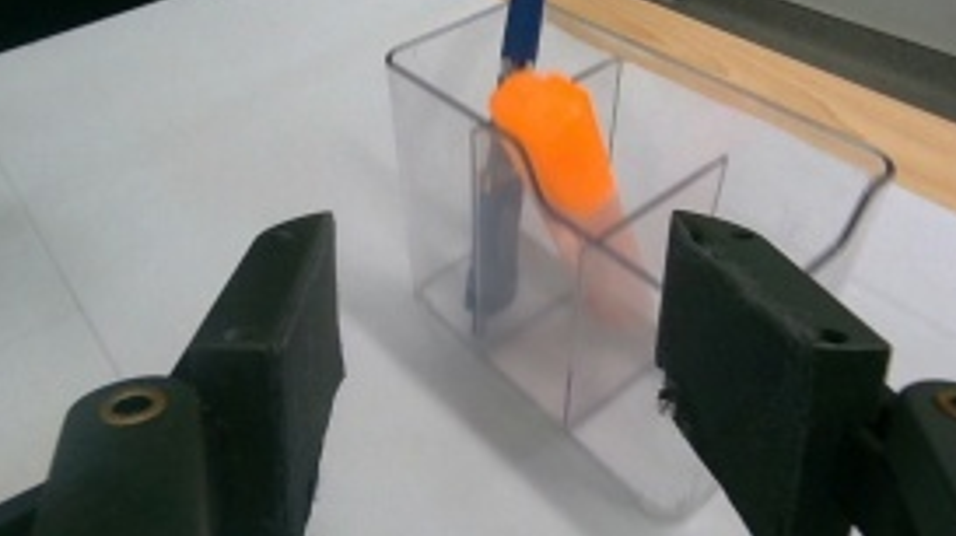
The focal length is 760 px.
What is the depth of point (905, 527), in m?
0.066
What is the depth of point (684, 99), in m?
0.218
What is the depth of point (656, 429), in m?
0.200
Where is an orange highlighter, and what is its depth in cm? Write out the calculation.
Position in the image: (541, 99)
Edges: (526, 72), (638, 314)
Size in the image = sqrt((638 - 526)^2 + (314 - 72)^2) = 267 px
Actual size ≈ 6.6 cm
Distance from the camera = focal length * actual size / size in the image = 760 * 6.6 / 267 = 18.8 cm
